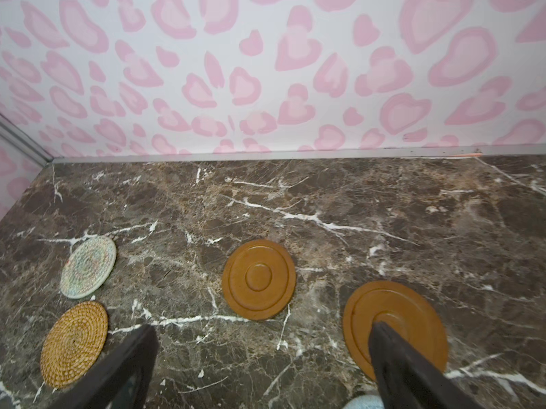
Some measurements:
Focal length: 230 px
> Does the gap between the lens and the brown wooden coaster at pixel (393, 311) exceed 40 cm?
No.
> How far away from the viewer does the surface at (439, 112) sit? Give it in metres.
That's 0.384 m.
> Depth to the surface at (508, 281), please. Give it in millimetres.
Estimated at 293 mm.
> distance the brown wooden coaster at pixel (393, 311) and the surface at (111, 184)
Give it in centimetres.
Just about 58.5 cm.
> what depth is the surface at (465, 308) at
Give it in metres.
Depth: 0.286 m.
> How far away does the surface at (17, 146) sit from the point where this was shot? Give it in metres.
It's roughly 0.568 m from the lens.
